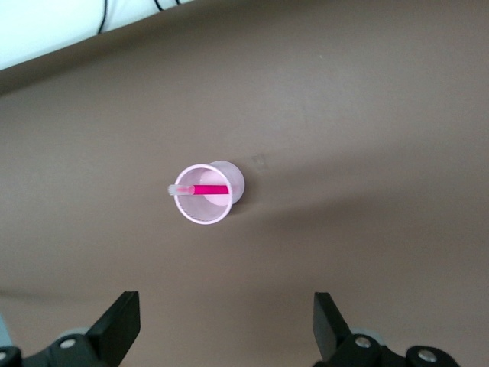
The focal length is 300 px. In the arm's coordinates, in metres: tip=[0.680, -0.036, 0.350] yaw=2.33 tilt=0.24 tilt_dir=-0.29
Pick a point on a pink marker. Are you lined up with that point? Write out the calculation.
Pink marker: at (173, 189)
Spot straight below the gripper: (283, 181)
Offset right in the image: about -0.146 m
Offset up in the image: about 0.007 m (as if seen from straight overhead; perspective puts the point's pixel below the landing spot)
Image right, in the arm's axes = (cos(yaw), sin(yaw)) = (cos(2.33), sin(2.33)) = (-0.688, 0.725)
Image up, in the arm's axes = (-sin(yaw), cos(yaw)) = (-0.725, -0.688)
Move = offset right * image right + offset up * image up = -0.146 * (-0.688, 0.725) + 0.007 * (-0.725, -0.688) = (0.095, -0.111) m
Target = tip + move = (0.680, -0.036) + (0.095, -0.111) = (0.775, -0.147) m
Length of the move = sqrt(0.095^2 + (-0.111)^2) = 0.146 m
Lined up (within 0.02 m)? 0.146 >= 0.02, so no
